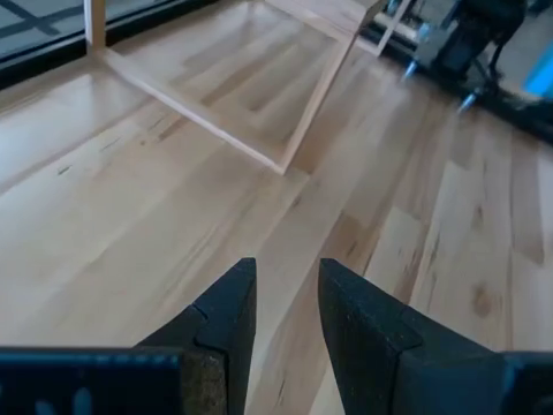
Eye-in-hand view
Operator: Compared with the spot at x=236, y=47, is the spot at x=114, y=259 closer to the camera?
Robot: yes
Operator: Distance, the spot at x=504, y=36 to the spot at x=88, y=114?
Robot: approx. 587 mm
Operator: Next, the distance between the spot at x=401, y=289 and the spot at x=114, y=259.
Robot: approx. 239 mm
Operator: Could you check which is nearer to the camera, the spot at x=413, y=62 or the spot at x=88, y=114?
Robot: the spot at x=88, y=114
